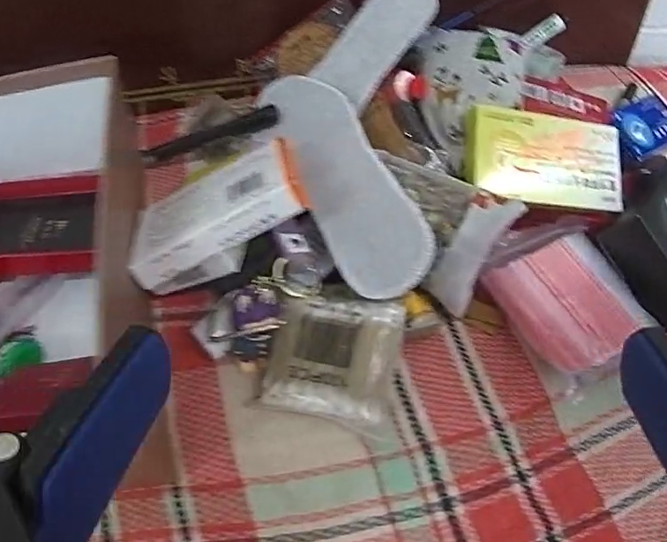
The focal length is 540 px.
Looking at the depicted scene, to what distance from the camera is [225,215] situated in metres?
0.29

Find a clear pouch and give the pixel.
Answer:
(332,360)

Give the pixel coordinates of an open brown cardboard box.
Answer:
(122, 166)

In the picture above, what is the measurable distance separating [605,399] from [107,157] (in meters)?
0.35

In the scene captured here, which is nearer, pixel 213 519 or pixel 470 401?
pixel 213 519

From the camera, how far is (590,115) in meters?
0.42

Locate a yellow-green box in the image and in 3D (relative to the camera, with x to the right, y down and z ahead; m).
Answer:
[543,159], at (0.146, -0.075, 0.350)

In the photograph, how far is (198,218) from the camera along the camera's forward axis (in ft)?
1.01

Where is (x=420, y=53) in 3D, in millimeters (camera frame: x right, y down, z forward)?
(68, -173, 404)

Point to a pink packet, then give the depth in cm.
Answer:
(543, 298), 33.1 cm

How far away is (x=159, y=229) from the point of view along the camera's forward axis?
32.0cm

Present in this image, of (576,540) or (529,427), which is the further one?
(529,427)

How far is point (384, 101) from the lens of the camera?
0.39m

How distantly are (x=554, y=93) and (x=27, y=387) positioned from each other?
0.45m

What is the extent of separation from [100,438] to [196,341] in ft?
0.90

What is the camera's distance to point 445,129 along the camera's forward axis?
1.233ft

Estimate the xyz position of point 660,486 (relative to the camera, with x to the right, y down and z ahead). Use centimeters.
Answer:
(20.3, 15.1, 28.7)

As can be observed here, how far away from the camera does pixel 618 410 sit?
32.4 centimetres

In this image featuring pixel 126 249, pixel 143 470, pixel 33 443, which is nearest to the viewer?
pixel 33 443

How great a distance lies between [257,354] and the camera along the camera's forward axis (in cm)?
33.8

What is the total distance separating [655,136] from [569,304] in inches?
9.64
